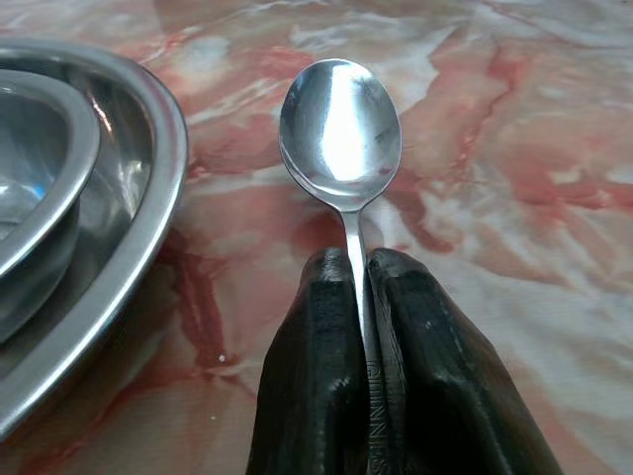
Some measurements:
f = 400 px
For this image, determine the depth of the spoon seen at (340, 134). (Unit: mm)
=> Roughly 133 millimeters
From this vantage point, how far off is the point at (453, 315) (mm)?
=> Roughly 69 millimeters
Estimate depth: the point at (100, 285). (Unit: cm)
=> Roughly 7.6 centimeters
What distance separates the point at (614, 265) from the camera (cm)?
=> Roughly 12.3 centimeters
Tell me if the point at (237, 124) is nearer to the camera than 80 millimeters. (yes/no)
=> No
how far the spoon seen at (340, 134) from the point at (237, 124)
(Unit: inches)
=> Roughly 2.4 inches
